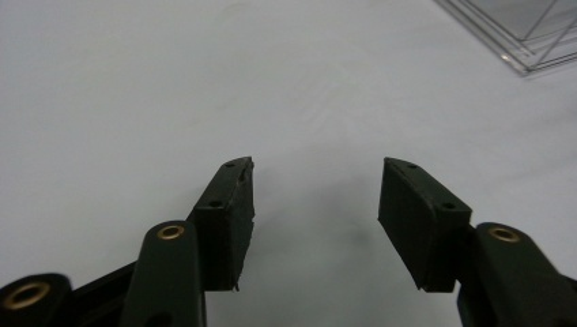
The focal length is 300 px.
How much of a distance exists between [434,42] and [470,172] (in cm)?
11.0

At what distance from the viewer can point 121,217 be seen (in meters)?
0.138

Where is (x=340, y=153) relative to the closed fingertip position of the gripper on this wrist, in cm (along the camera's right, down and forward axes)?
(1.9, -1.2, 4.9)

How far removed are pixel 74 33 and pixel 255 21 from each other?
13.4 cm

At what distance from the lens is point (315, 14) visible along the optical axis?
0.232m

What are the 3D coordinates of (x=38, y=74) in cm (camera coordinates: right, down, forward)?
(-16.3, -5.8, 19.2)

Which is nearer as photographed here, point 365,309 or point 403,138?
point 365,309

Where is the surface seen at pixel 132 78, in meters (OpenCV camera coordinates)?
(-0.100, -0.055, 0.191)

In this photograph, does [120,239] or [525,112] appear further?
[525,112]

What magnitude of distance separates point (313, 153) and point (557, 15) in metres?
0.198

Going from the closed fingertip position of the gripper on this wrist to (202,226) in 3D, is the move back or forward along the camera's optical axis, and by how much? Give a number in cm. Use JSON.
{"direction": "back", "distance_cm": 4.0}

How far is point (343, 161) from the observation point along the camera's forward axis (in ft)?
0.519

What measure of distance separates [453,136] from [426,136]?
0.016 meters

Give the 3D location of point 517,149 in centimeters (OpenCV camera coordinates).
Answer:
(12.9, -0.8, 16.3)

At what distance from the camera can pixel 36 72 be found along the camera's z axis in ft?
0.634

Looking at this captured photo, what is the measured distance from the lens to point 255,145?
6.42 inches

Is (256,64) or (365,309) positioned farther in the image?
(256,64)

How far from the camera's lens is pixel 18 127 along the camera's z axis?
6.61 inches

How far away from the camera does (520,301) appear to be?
0.049 meters

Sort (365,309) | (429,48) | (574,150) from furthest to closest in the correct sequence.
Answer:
(429,48), (574,150), (365,309)

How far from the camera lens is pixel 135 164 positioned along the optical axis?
15.3 cm

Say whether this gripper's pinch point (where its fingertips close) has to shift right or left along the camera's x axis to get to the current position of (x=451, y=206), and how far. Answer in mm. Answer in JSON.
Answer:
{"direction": "right", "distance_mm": 29}

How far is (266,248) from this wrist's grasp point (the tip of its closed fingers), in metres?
0.041

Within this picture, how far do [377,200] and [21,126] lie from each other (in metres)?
0.204

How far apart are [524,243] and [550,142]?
0.145 metres

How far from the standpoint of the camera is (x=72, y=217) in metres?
0.138

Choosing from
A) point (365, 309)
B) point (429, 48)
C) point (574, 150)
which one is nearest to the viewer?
point (365, 309)
